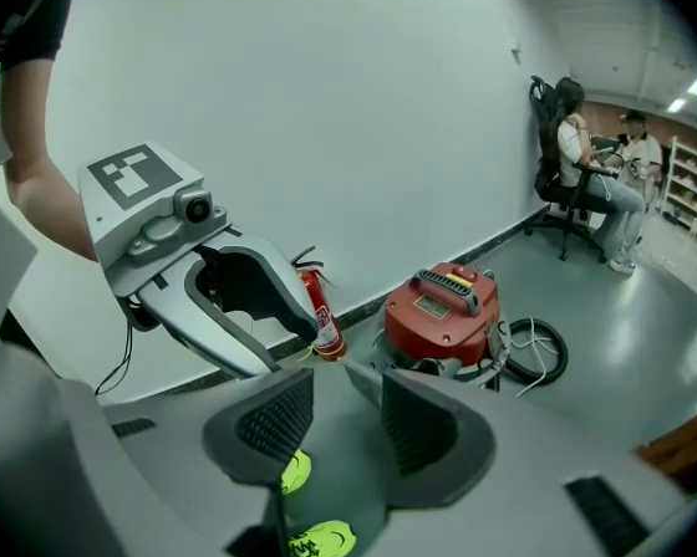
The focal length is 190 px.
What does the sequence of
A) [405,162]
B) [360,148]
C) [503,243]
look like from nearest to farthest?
1. [360,148]
2. [405,162]
3. [503,243]

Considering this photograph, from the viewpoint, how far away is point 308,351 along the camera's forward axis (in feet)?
2.63

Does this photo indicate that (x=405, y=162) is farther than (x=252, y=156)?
Yes

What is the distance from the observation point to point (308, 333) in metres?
0.13

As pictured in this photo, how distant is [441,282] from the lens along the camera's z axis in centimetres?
33.0

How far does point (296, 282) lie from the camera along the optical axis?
5.26 inches

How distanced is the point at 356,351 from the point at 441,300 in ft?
1.75

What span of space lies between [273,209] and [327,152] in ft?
0.79

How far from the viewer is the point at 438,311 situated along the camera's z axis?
32.3cm

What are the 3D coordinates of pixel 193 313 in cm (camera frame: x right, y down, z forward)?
(-8.6, 2.0, 8.5)

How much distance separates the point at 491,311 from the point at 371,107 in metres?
0.66

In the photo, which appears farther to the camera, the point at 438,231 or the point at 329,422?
the point at 438,231

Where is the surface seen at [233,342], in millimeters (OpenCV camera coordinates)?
(-61, 34, 87)

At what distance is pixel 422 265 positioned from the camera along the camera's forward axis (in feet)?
2.91

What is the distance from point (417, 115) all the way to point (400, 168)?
0.716 feet

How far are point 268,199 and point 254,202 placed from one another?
1.63 inches

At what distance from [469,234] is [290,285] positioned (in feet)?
3.61

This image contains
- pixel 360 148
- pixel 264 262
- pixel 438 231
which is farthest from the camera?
pixel 438 231

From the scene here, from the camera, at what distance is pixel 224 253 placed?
0.12 metres

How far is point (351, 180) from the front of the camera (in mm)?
572

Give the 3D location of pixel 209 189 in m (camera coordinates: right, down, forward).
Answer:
(-0.392, -0.252, 0.425)

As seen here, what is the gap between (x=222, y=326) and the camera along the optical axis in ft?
0.29

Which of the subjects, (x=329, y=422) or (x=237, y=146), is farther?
(x=329, y=422)
